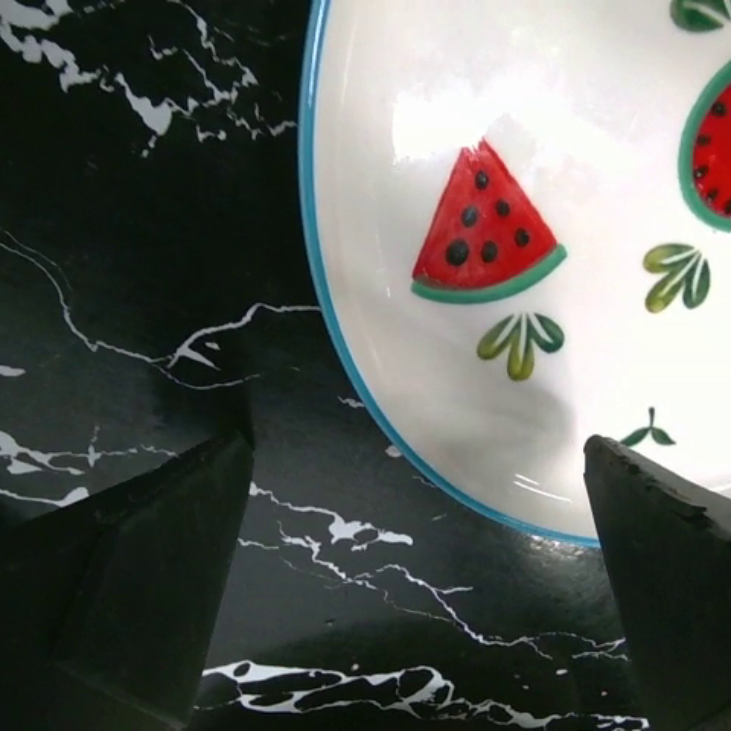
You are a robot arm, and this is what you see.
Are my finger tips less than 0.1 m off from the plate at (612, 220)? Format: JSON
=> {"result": true}
